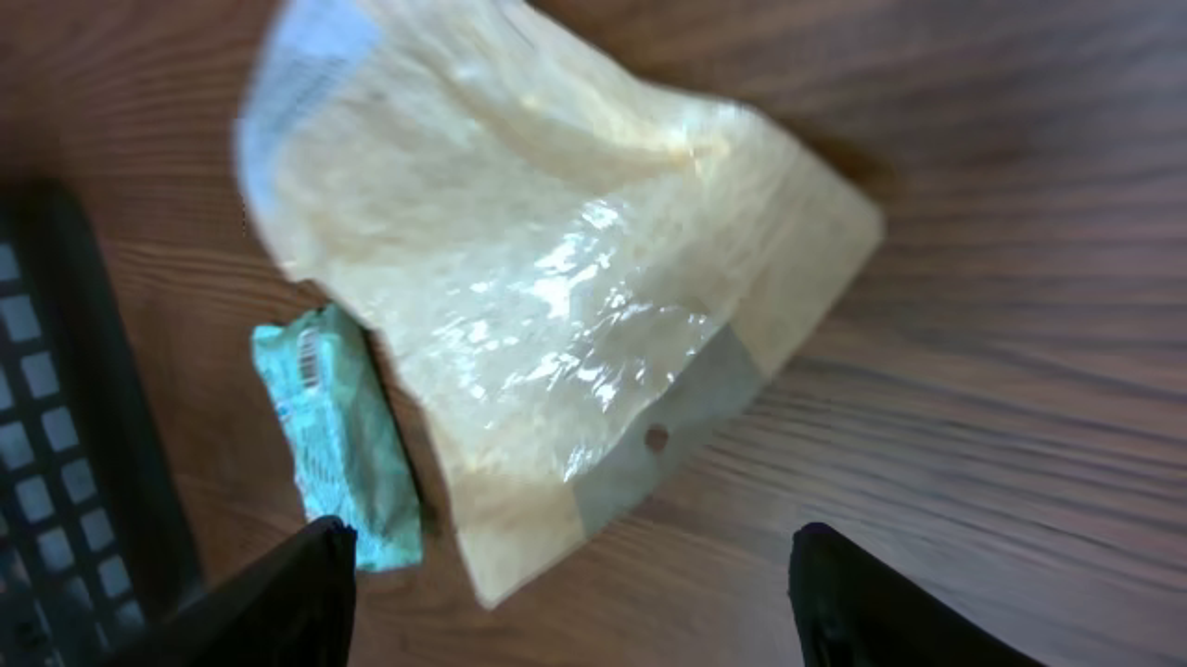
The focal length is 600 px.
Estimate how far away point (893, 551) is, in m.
0.175
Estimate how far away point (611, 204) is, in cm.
16.5
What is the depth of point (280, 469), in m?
0.349
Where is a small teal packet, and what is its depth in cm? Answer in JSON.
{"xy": [310, 358], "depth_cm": 26.0}
